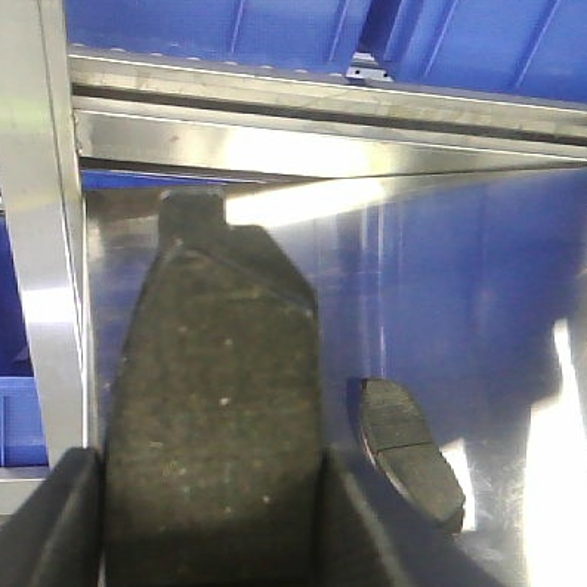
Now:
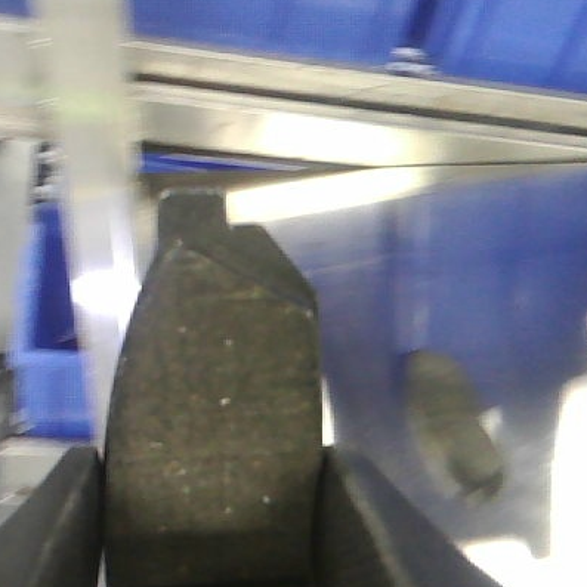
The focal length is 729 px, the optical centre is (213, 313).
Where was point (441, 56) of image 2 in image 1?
[396, 63]
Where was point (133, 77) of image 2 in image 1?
[81, 90]
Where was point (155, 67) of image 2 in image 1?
[104, 78]
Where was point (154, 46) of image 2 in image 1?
[102, 57]
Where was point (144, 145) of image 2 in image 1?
[92, 161]
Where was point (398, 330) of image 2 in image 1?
[355, 353]
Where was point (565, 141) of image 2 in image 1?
[523, 149]
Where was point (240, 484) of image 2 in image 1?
moved
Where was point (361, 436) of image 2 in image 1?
hidden
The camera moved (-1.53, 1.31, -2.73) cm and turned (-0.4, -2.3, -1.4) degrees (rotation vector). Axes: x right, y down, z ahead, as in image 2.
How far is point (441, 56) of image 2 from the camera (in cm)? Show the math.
Match in image 1: (396, 63)
Lens distortion: small
Without the rotation = (396, 63) rotated by (0.4, 2.3, 1.4) degrees = (434, 59)
Disparity in x = 434 - 441 = -7 px, too small to triangulate
Depth ≈ 72.2 cm
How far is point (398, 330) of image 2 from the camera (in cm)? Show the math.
Match in image 1: (355, 353)
Lens distortion: small
Without the rotation = (355, 353) rotated by (0.4, 2.3, 1.4) degrees = (385, 352)
Disparity in y = 352 - 330 = 22 px
Pixels from centre = 352 - 313 = 39 px
Depth = (focal length * move down - pixels from centre * move ahead) / disparity = (729 * 1.31 - 39 * (-2.73)) / 22 = (954.99 - (-106.47)) / 22 = 1061.46 / 22 = 48.2 cm
